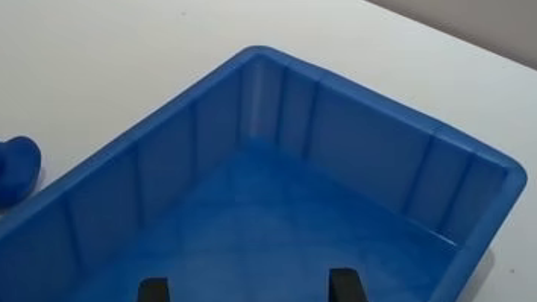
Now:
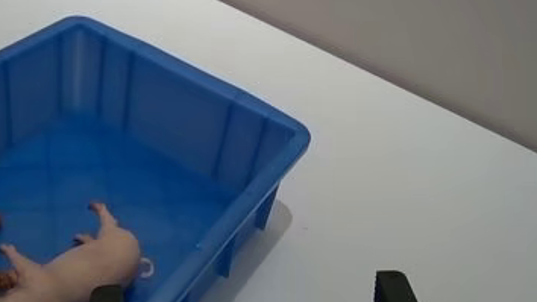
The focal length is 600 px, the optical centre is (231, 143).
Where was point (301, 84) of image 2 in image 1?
[486, 98]
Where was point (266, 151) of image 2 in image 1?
[470, 188]
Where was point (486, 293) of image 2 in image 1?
out of view
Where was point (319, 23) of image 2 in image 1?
[501, 28]
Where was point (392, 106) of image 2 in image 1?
out of view
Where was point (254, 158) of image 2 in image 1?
[455, 195]
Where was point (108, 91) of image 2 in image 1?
[289, 122]
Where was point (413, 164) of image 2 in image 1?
out of view
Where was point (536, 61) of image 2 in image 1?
out of view
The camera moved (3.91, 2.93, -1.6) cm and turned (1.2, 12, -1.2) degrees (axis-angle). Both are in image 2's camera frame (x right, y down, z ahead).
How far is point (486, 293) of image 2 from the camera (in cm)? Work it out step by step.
Same point in image 1: out of view, so can't triangulate
Depth: about 37.9 cm
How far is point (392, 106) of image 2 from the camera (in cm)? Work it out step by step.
Same point in image 1: out of view, so can't triangulate
Depth: about 51.8 cm
